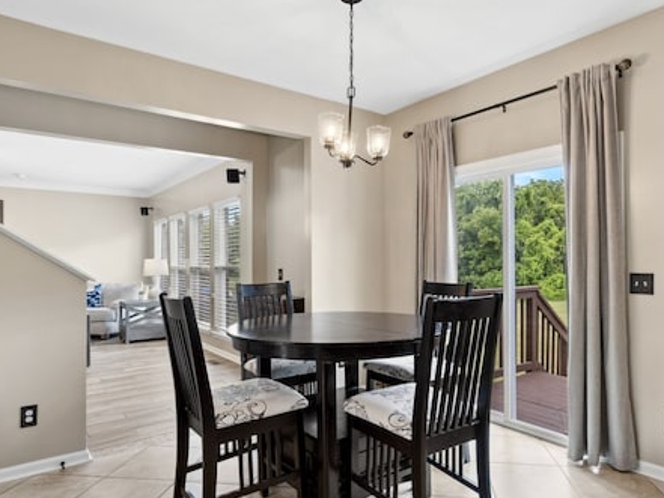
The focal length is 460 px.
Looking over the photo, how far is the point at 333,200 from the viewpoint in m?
4.25

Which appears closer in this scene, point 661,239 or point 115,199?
point 661,239

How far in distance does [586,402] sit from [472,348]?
1528mm

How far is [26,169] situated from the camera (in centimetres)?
718

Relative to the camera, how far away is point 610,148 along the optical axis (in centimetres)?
273

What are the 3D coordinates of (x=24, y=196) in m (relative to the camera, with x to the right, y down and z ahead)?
(-5.70, -0.97, 8.46)

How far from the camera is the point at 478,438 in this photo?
1.91 meters

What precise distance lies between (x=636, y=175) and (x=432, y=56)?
5.12ft

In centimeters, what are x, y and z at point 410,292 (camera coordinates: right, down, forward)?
(72, 41, 419)

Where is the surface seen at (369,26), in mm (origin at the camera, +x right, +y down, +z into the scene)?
(238, -1405, 2935)

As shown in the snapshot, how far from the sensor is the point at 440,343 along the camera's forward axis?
1.73 metres

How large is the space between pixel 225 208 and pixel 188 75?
3.12 m

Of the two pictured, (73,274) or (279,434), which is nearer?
(279,434)

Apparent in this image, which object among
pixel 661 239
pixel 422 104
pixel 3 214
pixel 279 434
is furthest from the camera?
pixel 3 214

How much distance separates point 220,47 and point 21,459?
9.55 feet

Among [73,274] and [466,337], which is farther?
[73,274]

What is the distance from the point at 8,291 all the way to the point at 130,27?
1.79 m

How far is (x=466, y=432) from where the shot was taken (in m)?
1.88

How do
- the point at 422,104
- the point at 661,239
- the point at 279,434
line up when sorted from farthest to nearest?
the point at 422,104 → the point at 661,239 → the point at 279,434

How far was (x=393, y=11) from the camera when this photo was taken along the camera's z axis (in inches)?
109

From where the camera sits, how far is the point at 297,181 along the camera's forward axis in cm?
462

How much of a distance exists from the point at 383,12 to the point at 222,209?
4272 mm

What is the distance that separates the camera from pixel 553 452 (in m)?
2.97
